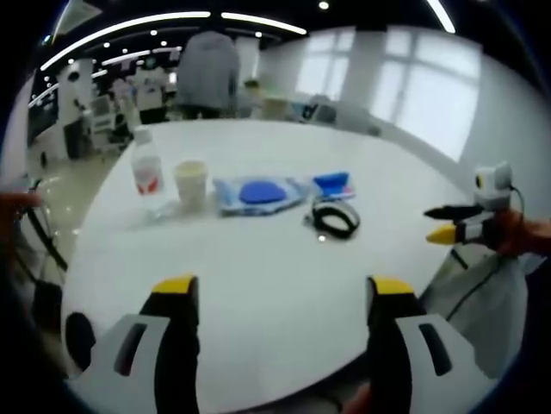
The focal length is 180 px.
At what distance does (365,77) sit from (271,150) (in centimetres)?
290.5

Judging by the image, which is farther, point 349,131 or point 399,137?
point 399,137

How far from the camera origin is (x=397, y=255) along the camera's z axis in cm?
34.2

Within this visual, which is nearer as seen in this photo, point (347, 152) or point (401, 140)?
point (347, 152)

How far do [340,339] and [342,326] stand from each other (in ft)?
0.069

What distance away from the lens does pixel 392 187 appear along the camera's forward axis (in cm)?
65.4

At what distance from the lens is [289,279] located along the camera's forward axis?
0.868 ft

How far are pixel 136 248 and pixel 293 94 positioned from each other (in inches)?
196.89

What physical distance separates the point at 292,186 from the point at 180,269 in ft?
1.094

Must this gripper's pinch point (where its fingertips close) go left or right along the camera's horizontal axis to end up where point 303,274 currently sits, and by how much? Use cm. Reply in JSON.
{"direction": "right", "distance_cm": 3.8}

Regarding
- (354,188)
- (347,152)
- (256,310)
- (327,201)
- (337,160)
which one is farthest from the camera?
(347,152)

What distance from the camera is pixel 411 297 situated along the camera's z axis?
0.240 ft

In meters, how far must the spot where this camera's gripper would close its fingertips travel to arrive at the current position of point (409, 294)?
0.090

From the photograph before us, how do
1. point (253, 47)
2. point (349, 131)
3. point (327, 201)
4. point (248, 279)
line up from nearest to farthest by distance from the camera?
point (248, 279) → point (327, 201) → point (349, 131) → point (253, 47)

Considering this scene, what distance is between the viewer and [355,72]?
2.451 metres

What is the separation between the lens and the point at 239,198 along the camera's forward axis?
1.270ft

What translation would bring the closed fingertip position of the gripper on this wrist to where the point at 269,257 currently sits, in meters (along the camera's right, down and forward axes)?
(-0.016, 0.038, 0.169)

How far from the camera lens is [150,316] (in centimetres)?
5.9

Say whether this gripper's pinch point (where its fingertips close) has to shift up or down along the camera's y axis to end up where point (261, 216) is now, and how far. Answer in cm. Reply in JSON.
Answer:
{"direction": "up", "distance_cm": 2.6}

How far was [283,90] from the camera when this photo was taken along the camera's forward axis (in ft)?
14.831

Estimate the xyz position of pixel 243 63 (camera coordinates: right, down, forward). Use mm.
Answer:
(-1168, -4284, 4298)

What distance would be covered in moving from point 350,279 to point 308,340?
0.133 m

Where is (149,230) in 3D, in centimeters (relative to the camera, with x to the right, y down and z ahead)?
(-24.5, 5.0, 27.3)

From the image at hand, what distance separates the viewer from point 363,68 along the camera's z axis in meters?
2.263

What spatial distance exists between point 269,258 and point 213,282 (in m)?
0.100

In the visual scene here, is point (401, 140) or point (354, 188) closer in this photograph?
point (354, 188)

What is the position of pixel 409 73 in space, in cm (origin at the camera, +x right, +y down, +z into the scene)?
(179.1, -181.8, 158.1)
